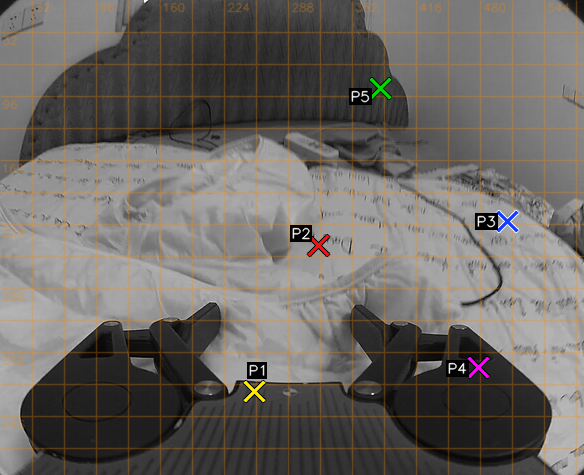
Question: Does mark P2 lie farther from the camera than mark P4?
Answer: yes

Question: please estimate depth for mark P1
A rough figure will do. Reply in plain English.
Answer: 0.06 m or so.

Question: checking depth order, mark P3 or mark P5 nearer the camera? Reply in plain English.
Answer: It looks like mark P3 is nearer.

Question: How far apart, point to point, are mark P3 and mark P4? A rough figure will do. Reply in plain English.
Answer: Best guess: 0.45 m.

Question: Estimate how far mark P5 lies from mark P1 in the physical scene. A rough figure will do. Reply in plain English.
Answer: Close to 1.72 m.

